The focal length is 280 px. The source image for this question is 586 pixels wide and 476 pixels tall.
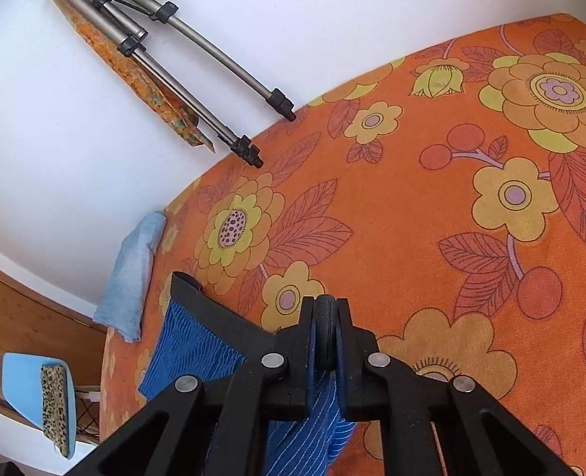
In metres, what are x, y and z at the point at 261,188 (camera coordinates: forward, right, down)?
(0.350, -0.041, -0.063)

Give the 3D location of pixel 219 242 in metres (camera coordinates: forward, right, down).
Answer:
(0.357, -0.097, 0.007)

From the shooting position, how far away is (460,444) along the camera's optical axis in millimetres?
42

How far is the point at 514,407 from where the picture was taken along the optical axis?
3.69 inches

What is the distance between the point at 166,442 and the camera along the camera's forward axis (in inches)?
1.75

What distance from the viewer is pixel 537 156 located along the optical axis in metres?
0.142

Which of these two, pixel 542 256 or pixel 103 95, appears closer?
pixel 542 256

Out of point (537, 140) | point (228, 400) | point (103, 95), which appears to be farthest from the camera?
point (103, 95)

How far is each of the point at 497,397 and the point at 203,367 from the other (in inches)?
10.38

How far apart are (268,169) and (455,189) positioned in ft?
0.809

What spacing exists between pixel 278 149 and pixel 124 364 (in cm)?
50.6

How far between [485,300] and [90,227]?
949mm

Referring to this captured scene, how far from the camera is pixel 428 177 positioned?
0.201 meters

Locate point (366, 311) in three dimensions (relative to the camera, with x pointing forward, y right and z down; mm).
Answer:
(187, 52, 52)

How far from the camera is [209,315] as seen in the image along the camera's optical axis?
0.917ft

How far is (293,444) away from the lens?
0.314ft

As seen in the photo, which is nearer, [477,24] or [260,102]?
[477,24]

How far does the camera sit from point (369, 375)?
0.070 m

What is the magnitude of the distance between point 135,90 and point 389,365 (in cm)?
44.5

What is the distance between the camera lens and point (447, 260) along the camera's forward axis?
164 millimetres

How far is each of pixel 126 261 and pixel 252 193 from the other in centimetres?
39.5

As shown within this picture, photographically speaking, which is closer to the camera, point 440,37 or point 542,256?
point 542,256

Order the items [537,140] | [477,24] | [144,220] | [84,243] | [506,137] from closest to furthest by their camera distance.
[537,140], [506,137], [477,24], [144,220], [84,243]
